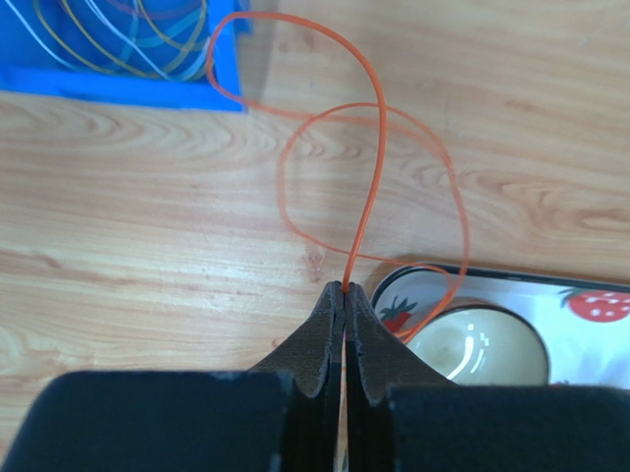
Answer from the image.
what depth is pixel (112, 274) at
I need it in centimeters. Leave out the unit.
35.9
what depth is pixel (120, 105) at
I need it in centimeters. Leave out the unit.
33.1
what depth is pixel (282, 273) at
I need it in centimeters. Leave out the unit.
36.4
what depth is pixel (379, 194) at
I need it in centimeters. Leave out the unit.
35.2
